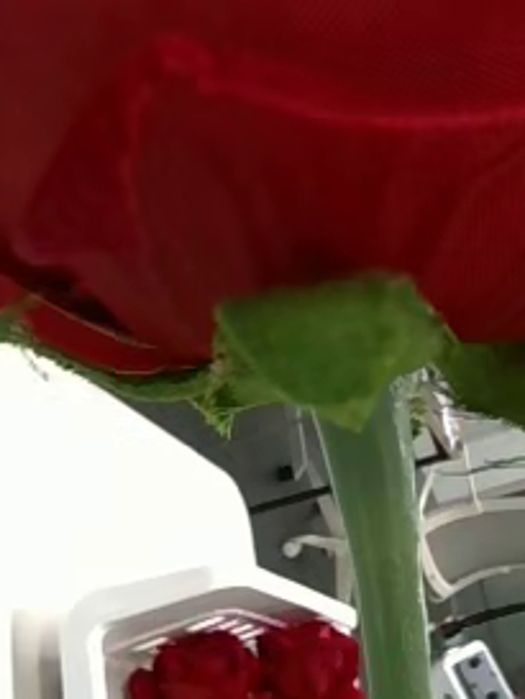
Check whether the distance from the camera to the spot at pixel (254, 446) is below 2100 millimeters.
no
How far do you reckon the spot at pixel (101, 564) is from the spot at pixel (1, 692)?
15.1 centimeters
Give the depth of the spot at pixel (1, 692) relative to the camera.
55.4 centimeters
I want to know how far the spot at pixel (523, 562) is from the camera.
359.7 centimeters
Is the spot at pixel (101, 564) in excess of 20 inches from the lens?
yes
